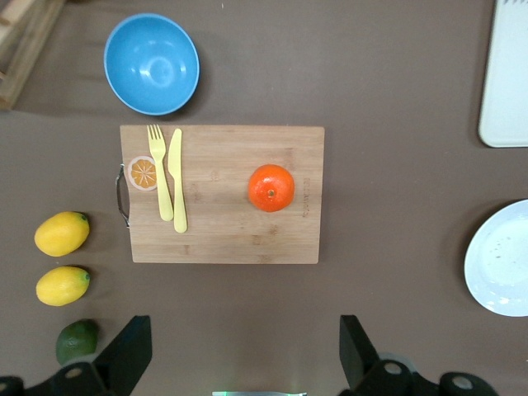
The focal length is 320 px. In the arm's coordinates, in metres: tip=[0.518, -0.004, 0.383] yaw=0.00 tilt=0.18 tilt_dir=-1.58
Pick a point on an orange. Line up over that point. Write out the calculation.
Orange: pixel (272, 185)
Going straight down, the gripper lands at: (259, 184)
Gap right in the picture ≈ 0.020 m
Gap up in the picture ≈ -0.001 m
Picture right, in the arm's axes = (cos(yaw), sin(yaw)) = (cos(0.00), sin(0.00)) = (1.000, 0.000)
Picture up, in the arm's axes = (-sin(yaw), cos(yaw)) = (0.000, 1.000)
Move = gap right × picture right + gap up × picture up = 0.020 × (1.000, 0.000) + (-0.001) × (0.000, 1.000) = (0.020, -0.001) m
Target = tip + move = (0.518, -0.004) + (0.020, -0.001) = (0.538, -0.005) m
Length of the move = √(0.020² + (-0.001)²) = 0.02002 m
Lined up to begin with (within 0.02 m)? 0.02002 ≥ 0.02, so no
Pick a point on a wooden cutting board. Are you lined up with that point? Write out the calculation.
Wooden cutting board: pixel (228, 231)
Going straight down, the gripper lands at: (259, 184)
Gap right in the picture ≈ -0.057 m
Gap up in the picture ≈ -0.093 m
Picture right, in the arm's axes = (cos(yaw), sin(yaw)) = (cos(0.00), sin(0.00)) = (1.000, 0.000)
Picture up, in the arm's axes = (-sin(yaw), cos(yaw)) = (0.000, 1.000)
Move = gap right × picture right + gap up × picture up = -0.057 × (1.000, 0.000) + (-0.093) × (0.000, 1.000) = (-0.057, -0.093) m
Target = tip + move = (0.518, -0.004) + (-0.057, -0.093) = (0.461, -0.097) m
Length of the move = √((-0.057)² + (-0.093)²) = 0.109 m
Lined up (within 0.02 m)? 0.109 ≥ 0.02, so no
